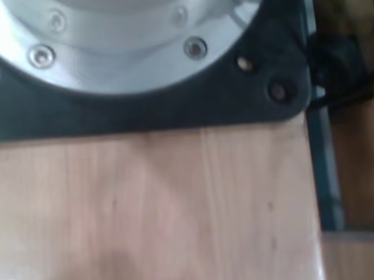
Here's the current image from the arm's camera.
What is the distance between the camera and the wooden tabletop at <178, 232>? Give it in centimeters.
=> It's about 22.4 cm away.
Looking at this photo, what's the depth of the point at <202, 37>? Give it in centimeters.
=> I'd estimate 18.6 cm.
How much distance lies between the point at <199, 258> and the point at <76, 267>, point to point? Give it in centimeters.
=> It comes to 4.5 cm.
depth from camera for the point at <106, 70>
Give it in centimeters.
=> Close to 19.4 cm.
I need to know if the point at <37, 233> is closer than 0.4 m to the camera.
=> Yep.
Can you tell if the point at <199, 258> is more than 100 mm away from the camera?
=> Yep.
